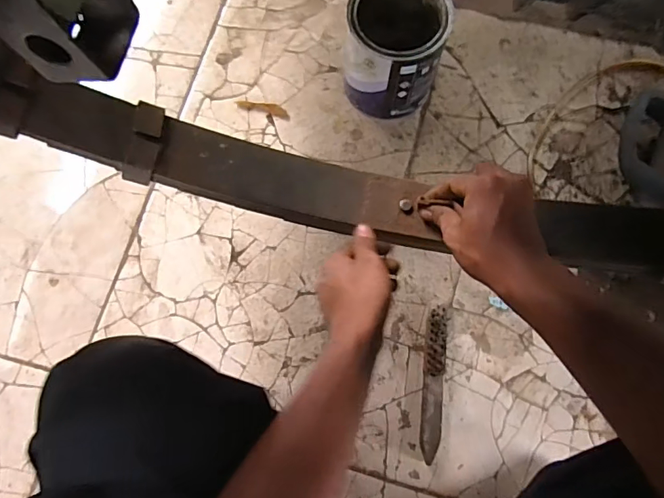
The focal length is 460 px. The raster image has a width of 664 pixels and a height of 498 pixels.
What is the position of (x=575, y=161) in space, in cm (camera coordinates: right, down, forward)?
(39.3, -14.0, 76.9)

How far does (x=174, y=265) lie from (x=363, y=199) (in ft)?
1.224

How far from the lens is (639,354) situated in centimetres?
29.9

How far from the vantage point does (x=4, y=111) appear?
1.247ft

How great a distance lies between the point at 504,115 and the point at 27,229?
791 mm

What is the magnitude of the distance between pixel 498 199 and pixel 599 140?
48.8 centimetres

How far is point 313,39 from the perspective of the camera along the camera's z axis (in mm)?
817

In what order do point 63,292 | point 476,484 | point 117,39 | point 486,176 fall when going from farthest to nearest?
point 63,292 → point 476,484 → point 486,176 → point 117,39

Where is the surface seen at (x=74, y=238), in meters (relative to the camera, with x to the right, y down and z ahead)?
(-0.410, -0.016, 0.727)

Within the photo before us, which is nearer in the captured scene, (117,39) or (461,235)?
(117,39)

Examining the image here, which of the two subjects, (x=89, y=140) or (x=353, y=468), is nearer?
(x=89, y=140)

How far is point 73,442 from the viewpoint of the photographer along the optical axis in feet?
0.932

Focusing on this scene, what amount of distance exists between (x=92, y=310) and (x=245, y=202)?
1.260ft

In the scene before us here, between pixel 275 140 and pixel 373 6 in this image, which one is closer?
pixel 373 6

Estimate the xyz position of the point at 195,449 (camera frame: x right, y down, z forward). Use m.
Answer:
(-0.090, 0.133, 0.296)

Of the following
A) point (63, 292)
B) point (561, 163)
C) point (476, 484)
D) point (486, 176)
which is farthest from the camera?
point (561, 163)

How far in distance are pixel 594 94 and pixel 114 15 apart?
2.450 ft

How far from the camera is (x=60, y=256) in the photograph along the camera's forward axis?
71.8cm

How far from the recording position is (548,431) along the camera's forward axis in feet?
2.144

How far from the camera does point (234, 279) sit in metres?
0.723

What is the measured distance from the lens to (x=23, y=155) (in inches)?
29.18

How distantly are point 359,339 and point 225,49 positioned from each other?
64.7cm

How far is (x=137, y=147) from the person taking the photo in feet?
1.427
